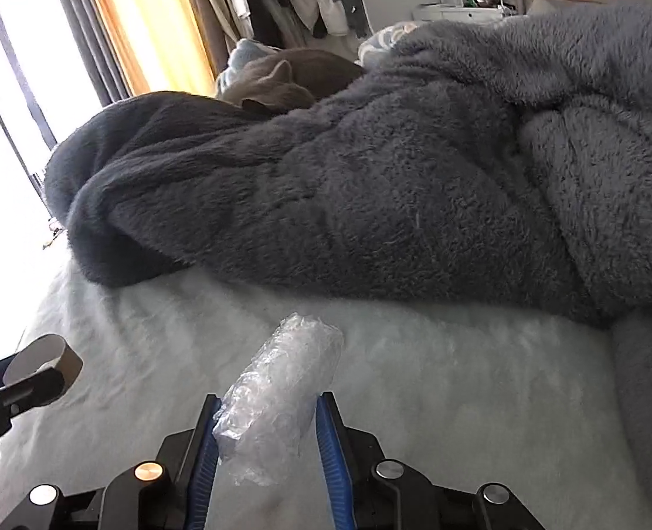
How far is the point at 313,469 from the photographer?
0.518ft

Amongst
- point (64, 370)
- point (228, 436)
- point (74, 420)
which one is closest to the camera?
point (228, 436)

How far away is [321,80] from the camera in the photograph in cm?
47.6

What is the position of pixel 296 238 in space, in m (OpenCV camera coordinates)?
(-0.020, -0.019, 0.251)

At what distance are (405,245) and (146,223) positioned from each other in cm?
19.6

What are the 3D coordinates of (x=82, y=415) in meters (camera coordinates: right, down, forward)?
(-0.171, 0.104, 0.196)

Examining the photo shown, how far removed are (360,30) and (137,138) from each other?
1.790m

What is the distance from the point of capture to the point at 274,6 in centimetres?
142.1

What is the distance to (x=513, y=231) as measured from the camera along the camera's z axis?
210 millimetres

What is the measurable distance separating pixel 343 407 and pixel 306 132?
23.6 centimetres

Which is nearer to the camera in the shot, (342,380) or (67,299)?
(342,380)

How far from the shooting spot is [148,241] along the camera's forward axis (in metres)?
0.268

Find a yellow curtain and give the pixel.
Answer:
(147, 2)

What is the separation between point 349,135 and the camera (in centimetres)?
28.8

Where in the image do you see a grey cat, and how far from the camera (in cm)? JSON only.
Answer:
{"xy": [294, 75], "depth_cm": 46.0}

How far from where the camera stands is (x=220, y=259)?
0.873ft

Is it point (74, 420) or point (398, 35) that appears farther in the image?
point (398, 35)

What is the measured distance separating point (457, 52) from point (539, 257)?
21.7 cm

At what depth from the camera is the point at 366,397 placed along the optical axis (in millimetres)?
191
